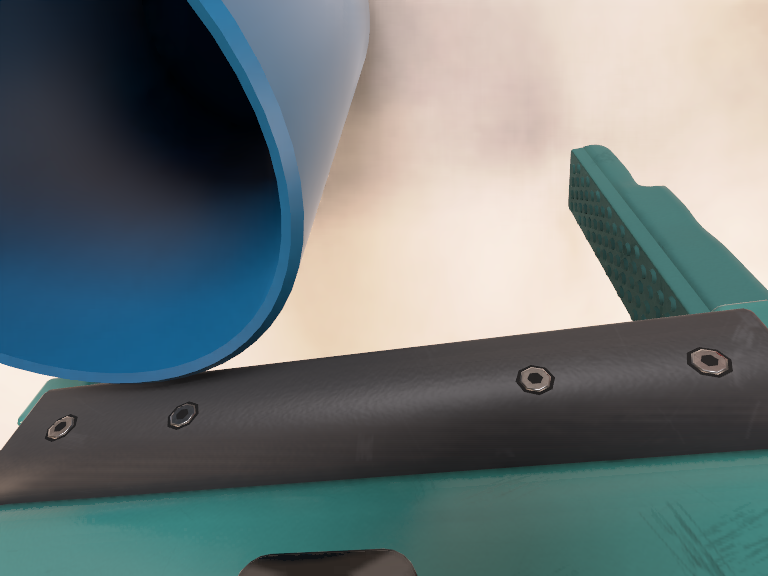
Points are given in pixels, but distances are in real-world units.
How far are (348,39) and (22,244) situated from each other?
0.229ft

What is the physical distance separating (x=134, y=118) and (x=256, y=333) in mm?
88

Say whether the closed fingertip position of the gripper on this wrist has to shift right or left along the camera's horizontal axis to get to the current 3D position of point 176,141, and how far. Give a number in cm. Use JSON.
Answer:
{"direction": "left", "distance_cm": 6.0}

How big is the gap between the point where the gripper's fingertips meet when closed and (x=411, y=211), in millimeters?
24

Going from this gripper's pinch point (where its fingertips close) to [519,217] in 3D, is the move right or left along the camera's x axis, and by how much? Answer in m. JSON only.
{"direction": "right", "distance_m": 0.048}

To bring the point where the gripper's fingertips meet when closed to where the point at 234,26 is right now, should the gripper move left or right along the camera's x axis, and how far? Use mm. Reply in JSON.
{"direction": "left", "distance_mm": 16}

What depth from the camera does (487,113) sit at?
14.9 centimetres

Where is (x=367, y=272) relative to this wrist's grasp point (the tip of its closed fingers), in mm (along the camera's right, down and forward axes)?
(-10, 20, 43)

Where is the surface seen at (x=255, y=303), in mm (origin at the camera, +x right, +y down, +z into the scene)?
(-18, 2, 65)

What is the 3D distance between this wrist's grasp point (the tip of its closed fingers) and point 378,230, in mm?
30

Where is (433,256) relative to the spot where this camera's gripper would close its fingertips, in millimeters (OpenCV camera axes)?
(17, 14, 36)

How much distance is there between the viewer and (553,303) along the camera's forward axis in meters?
0.198

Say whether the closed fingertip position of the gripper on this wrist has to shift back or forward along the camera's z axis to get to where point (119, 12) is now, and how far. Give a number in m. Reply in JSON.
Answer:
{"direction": "back", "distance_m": 0.033}

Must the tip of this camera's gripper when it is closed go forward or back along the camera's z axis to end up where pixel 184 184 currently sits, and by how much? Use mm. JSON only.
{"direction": "back", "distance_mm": 37}

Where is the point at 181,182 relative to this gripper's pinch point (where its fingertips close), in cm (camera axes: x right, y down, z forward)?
(-5.4, 0.0, -3.6)

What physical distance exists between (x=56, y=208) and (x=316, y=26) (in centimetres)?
6.4

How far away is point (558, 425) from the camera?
0.053 meters

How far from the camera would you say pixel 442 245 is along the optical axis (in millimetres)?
182

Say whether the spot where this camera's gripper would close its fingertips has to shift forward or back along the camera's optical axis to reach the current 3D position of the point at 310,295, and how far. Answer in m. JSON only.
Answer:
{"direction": "forward", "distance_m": 0.052}

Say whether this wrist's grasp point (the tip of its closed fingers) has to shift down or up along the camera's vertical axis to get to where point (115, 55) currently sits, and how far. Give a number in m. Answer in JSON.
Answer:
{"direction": "up", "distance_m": 0.033}
